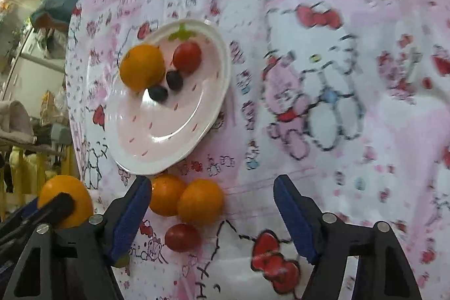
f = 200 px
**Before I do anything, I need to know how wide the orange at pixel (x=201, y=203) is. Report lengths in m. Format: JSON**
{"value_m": 0.036}

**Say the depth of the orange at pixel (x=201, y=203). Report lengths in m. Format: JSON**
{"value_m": 0.155}

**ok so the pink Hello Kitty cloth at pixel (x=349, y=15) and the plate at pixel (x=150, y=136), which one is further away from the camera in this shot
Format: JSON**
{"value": "plate"}

